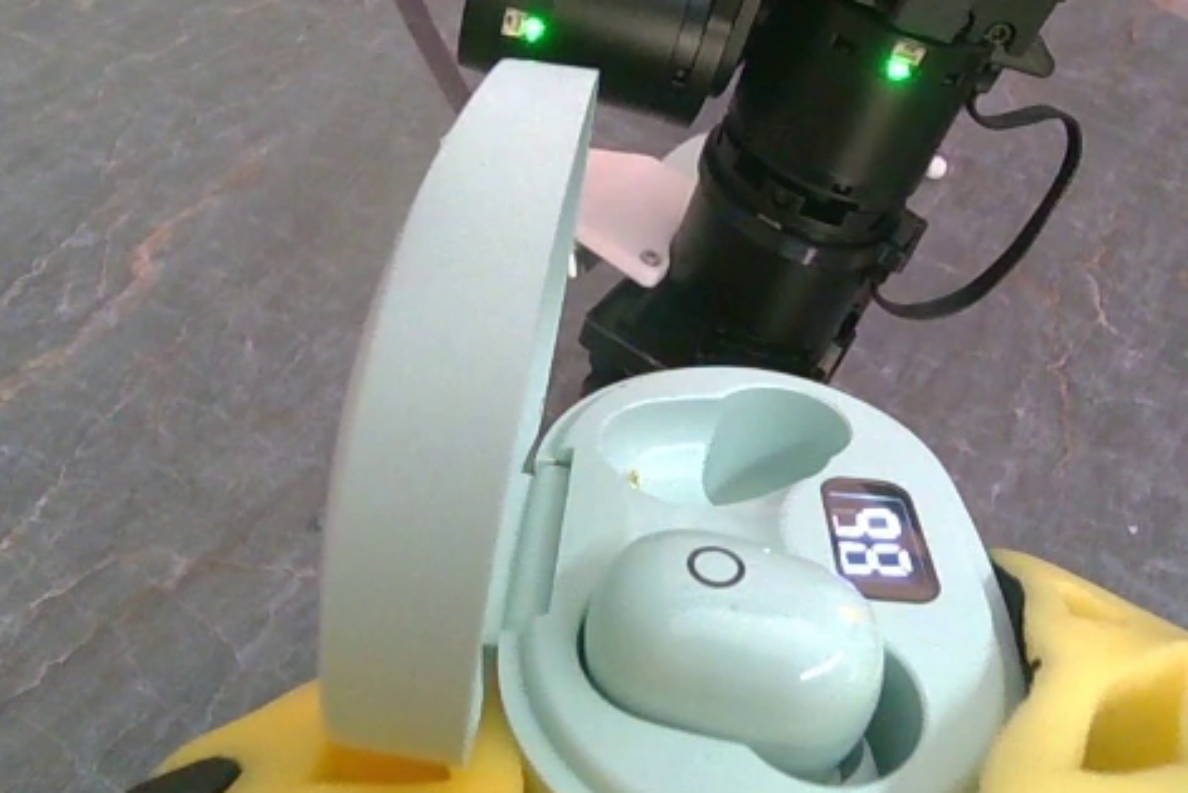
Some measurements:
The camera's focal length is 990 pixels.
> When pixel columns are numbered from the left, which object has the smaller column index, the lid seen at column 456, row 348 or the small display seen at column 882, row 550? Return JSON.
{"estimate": "the lid"}
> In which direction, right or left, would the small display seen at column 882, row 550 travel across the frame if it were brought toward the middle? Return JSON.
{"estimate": "left"}
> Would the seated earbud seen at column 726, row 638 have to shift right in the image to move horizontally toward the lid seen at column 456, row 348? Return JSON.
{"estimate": "no"}
